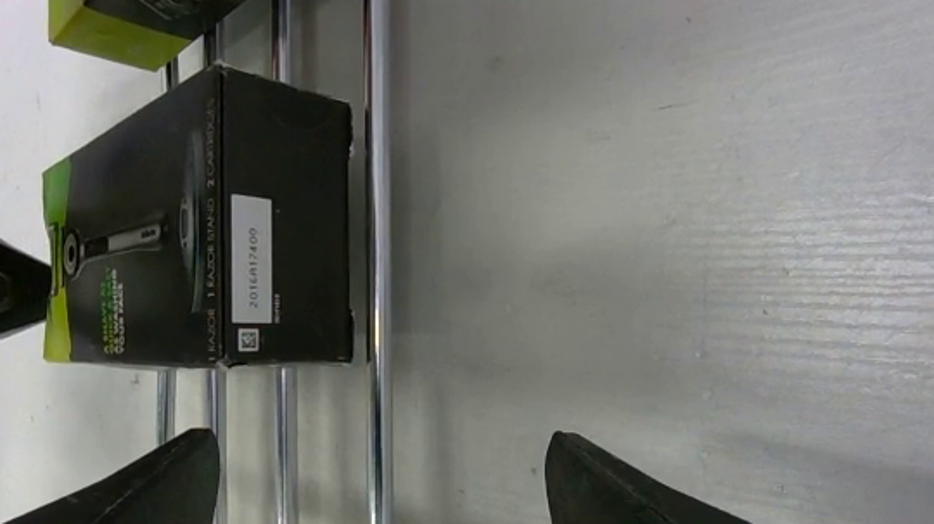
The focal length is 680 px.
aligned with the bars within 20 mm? No.
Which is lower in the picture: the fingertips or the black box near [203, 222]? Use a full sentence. The fingertips are lower in the picture.
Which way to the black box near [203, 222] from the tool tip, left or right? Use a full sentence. In the photo, the black box is found to the left of the gripper.
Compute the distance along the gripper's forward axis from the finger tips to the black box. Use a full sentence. The gripper's remaining advance to be level with the black box is 91 mm.
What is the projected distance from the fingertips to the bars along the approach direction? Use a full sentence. The gripper's remaining advance to be level with the bars is 93 mm.
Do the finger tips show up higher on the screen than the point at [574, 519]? Yes.
